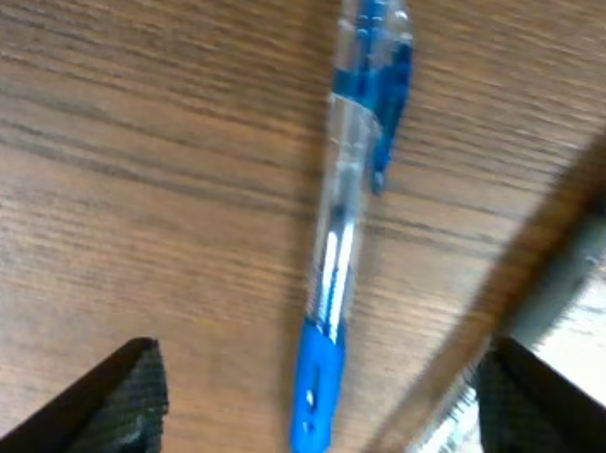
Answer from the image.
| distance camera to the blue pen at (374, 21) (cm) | 10.8 |
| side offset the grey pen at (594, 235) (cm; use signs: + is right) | +6.1 |
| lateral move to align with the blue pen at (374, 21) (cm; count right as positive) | +0.9 |
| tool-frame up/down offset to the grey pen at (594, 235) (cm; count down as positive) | -0.3 |
